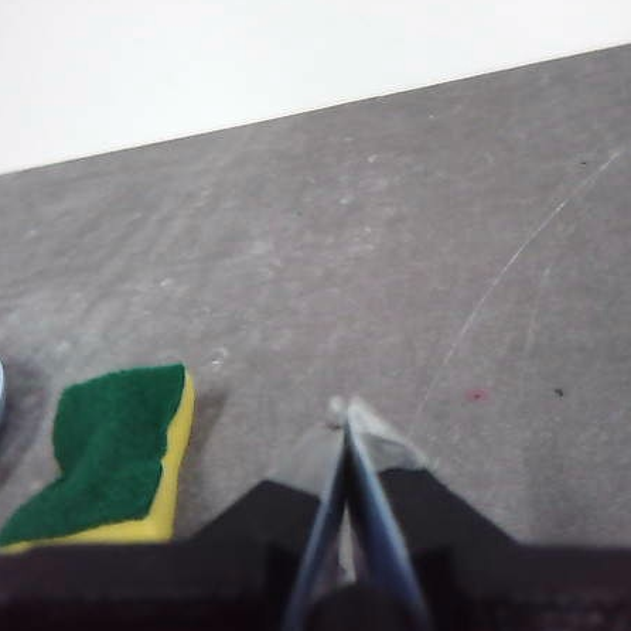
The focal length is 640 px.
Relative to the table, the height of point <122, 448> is 33mm.
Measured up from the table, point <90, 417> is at 35mm.
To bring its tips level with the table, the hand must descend 123mm.
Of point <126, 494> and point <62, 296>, point <126, 494> is higher.
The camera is 215mm above the table.
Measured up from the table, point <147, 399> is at 32mm.
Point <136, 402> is 33mm above the table.
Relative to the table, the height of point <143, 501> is 35mm.
